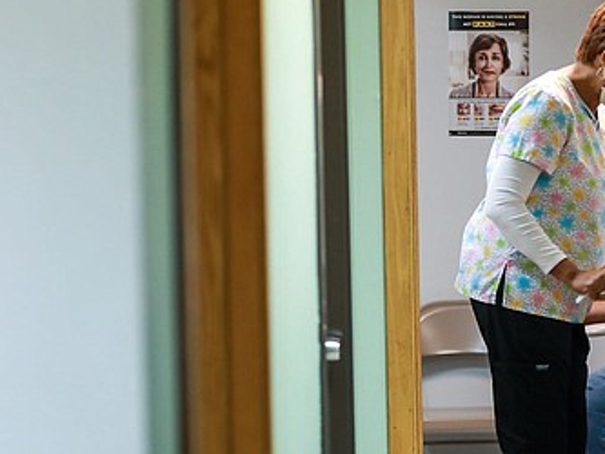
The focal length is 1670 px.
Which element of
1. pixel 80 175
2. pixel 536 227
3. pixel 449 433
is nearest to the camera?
pixel 80 175

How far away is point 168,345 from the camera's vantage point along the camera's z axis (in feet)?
6.15

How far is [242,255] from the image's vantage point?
1.99 meters

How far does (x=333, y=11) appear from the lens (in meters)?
3.47

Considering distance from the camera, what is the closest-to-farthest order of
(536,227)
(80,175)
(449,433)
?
(80,175) < (536,227) < (449,433)

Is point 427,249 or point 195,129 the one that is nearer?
point 195,129

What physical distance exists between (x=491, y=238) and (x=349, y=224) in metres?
0.64

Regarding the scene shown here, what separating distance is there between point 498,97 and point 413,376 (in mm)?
2771

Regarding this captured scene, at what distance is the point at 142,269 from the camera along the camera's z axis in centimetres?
175

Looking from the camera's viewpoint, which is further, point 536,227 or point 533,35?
point 533,35

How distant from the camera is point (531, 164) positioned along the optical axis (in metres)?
4.05

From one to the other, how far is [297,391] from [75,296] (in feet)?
2.93

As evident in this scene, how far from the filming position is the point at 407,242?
374cm

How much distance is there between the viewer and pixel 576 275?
402 centimetres

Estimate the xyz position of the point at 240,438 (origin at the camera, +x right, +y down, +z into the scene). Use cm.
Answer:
(-7, 25, 199)

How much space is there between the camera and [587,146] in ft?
13.5

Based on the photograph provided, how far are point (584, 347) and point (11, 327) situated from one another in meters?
2.67

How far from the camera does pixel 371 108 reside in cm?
372

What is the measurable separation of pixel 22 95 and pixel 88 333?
0.85 feet

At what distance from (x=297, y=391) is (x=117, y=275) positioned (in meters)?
0.90

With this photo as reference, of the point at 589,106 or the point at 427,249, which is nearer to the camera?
the point at 589,106

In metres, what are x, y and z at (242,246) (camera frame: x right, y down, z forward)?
(-0.07, 0.02, 1.99)

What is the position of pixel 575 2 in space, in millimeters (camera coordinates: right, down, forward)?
(1034, -851, 6298)
